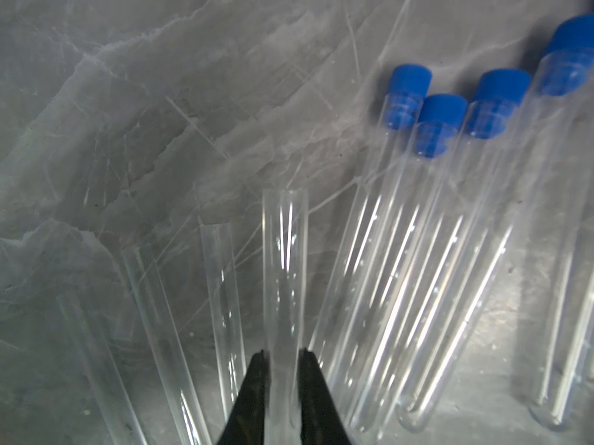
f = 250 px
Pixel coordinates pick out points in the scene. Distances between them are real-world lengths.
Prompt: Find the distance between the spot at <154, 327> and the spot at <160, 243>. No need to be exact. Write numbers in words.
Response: five centimetres

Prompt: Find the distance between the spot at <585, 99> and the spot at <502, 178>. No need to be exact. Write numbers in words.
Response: four centimetres

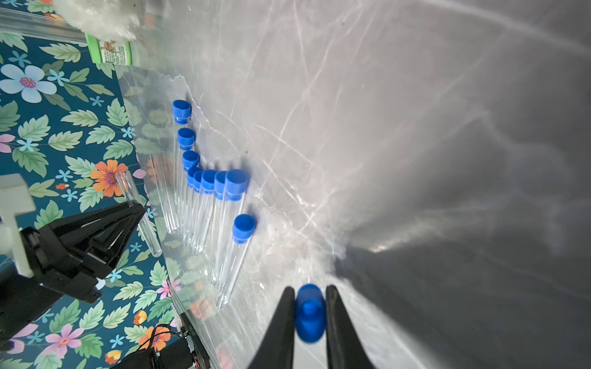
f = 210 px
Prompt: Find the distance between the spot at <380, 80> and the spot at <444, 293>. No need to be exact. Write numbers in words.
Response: seven centimetres

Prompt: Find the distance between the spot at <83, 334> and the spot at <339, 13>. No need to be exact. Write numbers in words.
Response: ninety-five centimetres

